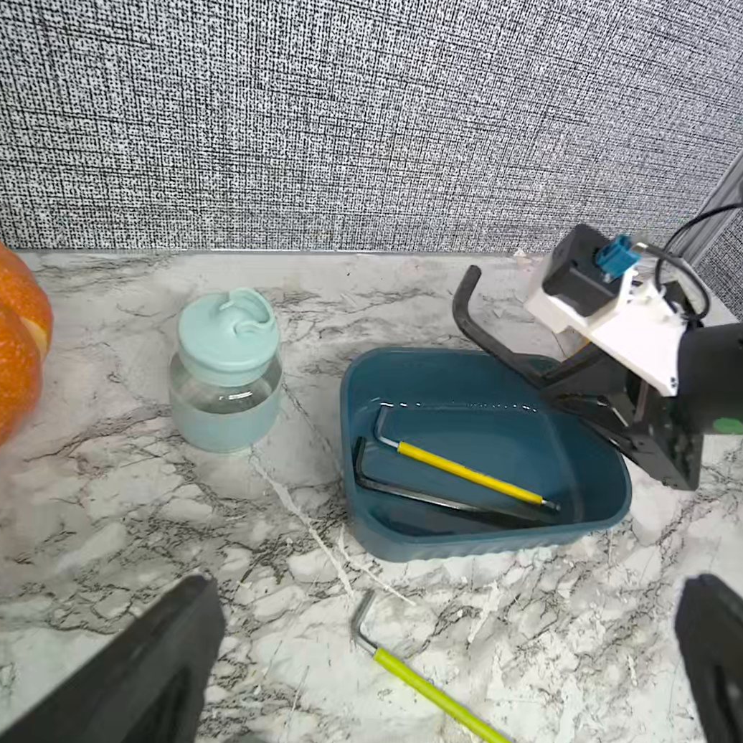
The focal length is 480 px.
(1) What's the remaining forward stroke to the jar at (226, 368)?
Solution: The forward offset of the jar at (226, 368) from the gripper's fingertips along the approach axis is 20.9 cm.
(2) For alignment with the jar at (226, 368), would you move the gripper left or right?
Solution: Relative to the end effector, the jar at (226, 368) falls on the left.
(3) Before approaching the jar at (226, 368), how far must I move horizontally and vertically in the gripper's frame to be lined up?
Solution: The sideways and vertical offset from the gripper's axis to the jar at (226, 368) is 13.9 cm to the left and 8.1 cm down.
